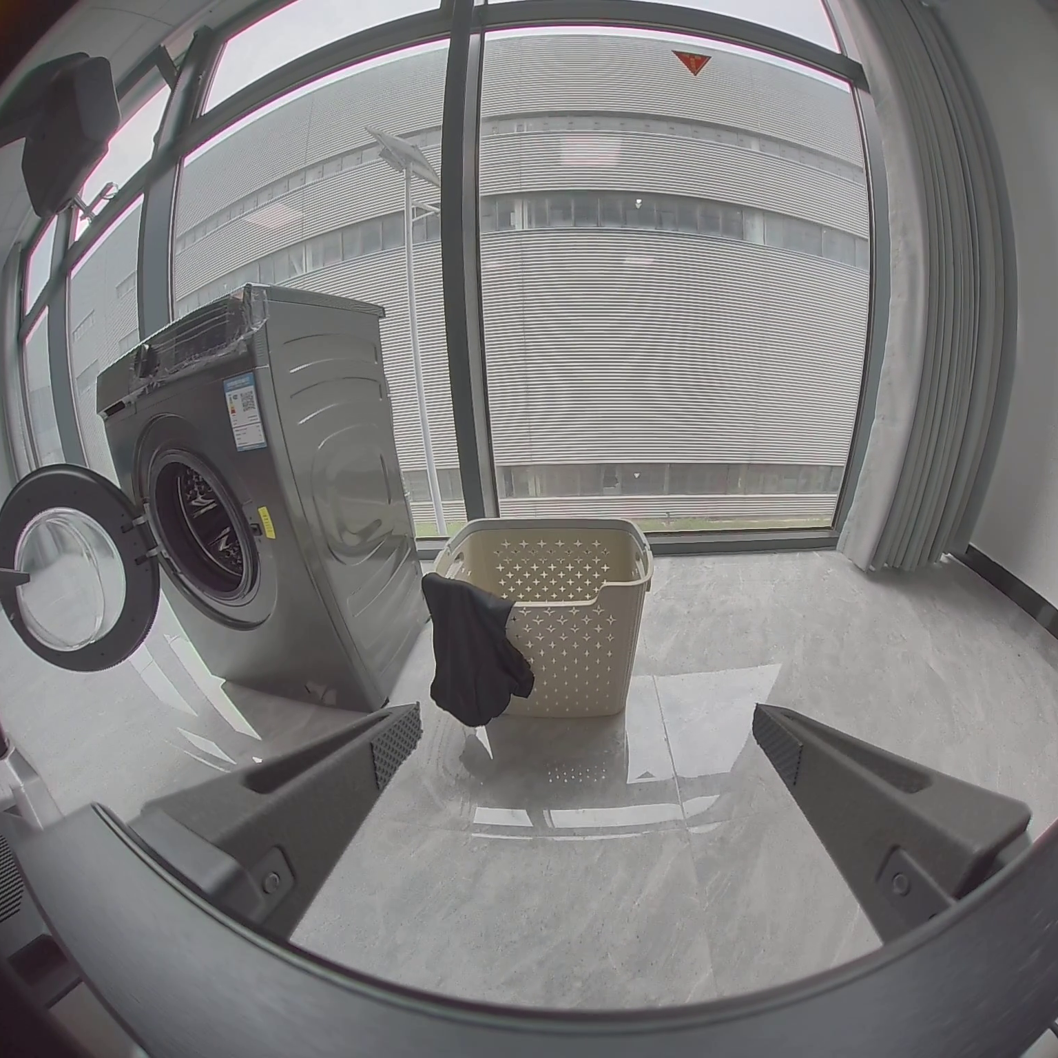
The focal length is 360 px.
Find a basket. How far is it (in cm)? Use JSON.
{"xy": [574, 578], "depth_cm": 82.2}
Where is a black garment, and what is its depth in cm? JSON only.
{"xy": [482, 670], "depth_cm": 56.5}
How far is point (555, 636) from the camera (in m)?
0.595
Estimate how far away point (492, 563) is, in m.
0.809
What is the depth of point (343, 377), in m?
0.572
